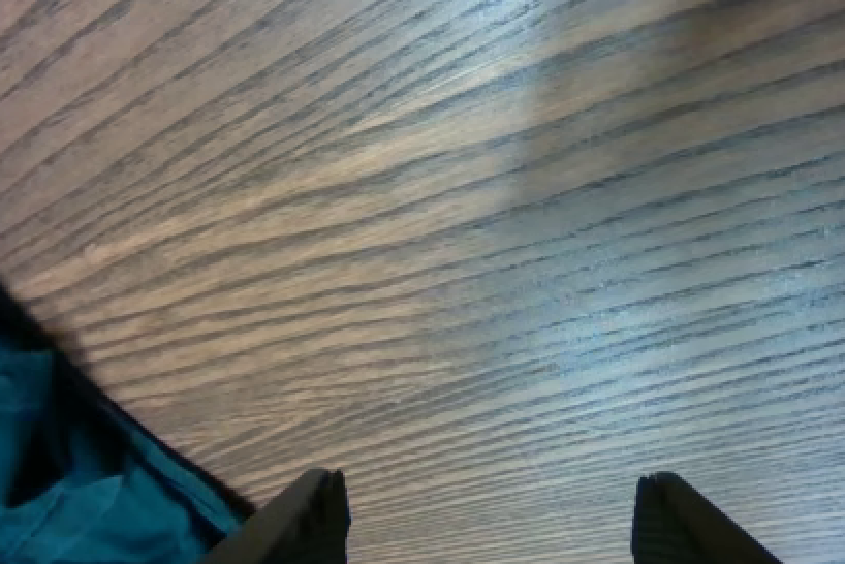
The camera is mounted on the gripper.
**Question:** By how much, and which way, is the cloth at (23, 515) off to the side of the gripper?
A: left by 17.5 centimeters
B: right by 17.5 centimeters
**Answer:** A

**Question:** Homework: given the wrist camera view, must the robot's hand move up or down to point directly at the cloth?
A: down
B: up
**Answer:** A

**Question:** How far should I advance the hand so its fingertips are level with the cloth?
A: 11.5 centimeters
B: 16.5 centimeters
**Answer:** A

